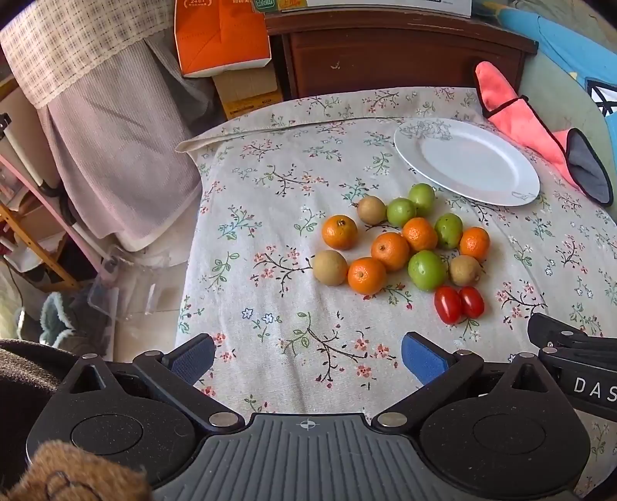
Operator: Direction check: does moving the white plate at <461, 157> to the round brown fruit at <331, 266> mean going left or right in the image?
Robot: left
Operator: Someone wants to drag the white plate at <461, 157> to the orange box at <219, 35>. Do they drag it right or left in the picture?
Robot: left
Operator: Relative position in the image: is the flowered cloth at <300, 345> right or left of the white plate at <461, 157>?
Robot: left
